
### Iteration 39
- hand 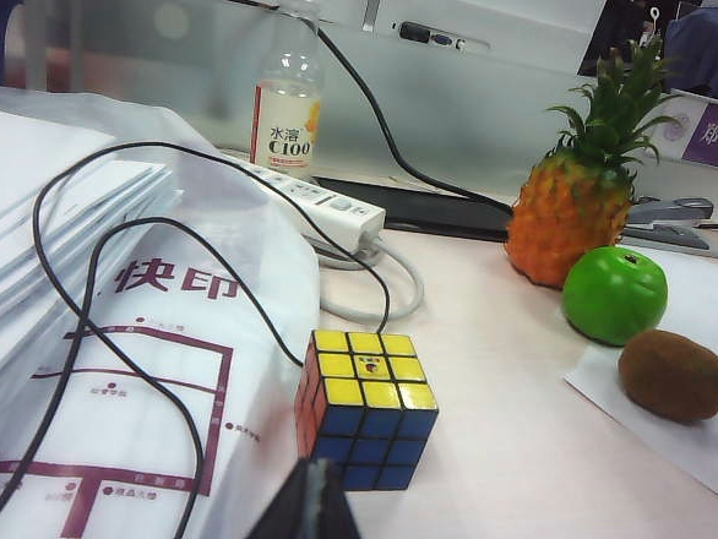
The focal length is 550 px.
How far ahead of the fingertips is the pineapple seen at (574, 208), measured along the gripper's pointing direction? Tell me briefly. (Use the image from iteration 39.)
37.5 centimeters in the pointing direction.
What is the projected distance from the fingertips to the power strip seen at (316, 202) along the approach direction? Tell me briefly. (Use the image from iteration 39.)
Roughly 37.1 centimeters.

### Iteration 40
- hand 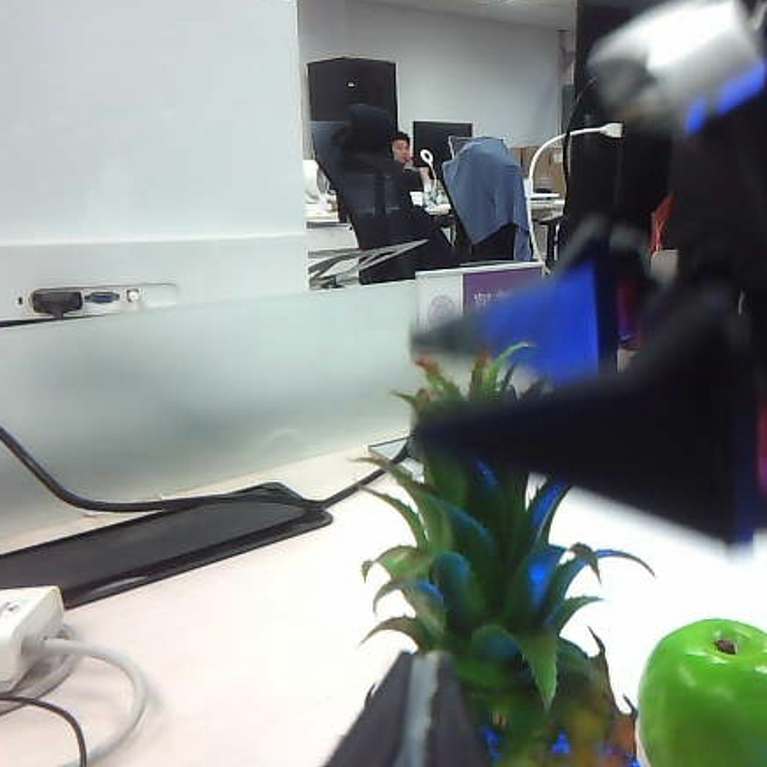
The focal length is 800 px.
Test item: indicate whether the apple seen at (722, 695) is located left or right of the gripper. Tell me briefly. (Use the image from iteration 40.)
Going by the photo, right.
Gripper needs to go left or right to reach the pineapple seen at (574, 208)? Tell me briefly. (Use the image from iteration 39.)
Right, no doubt.
